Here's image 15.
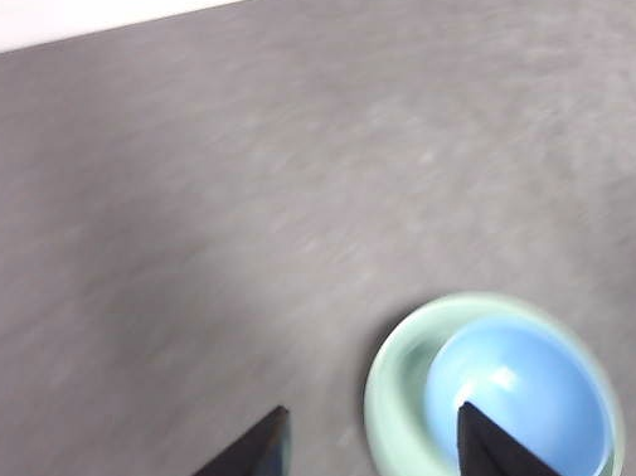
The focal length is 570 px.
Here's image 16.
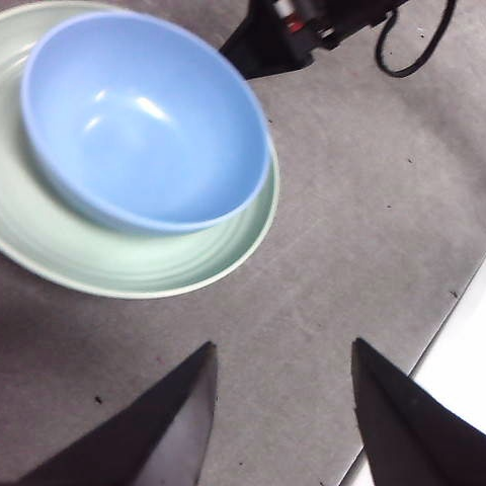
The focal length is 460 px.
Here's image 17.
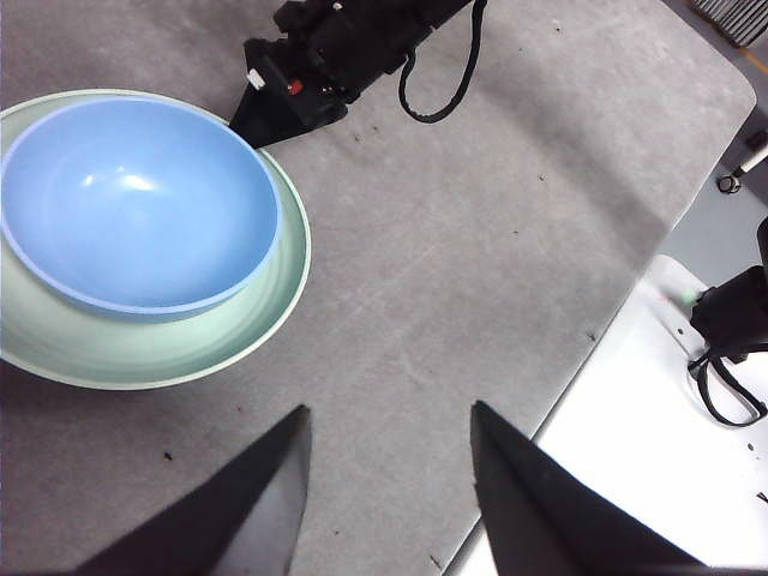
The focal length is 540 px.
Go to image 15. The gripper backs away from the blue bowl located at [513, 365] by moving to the left.
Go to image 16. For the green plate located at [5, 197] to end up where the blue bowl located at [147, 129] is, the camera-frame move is 7.1 cm to the right, 5.5 cm up and 5.2 cm forward.
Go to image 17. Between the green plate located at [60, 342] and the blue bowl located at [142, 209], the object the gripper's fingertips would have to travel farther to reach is the blue bowl.
